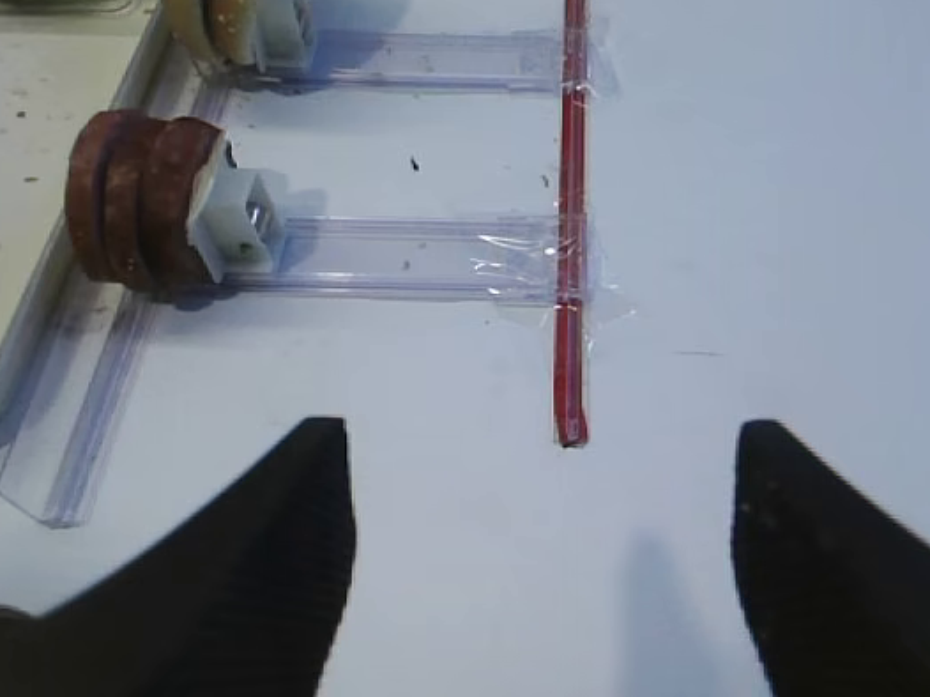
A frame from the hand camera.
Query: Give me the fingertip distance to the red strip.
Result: approx. 10.6 inches
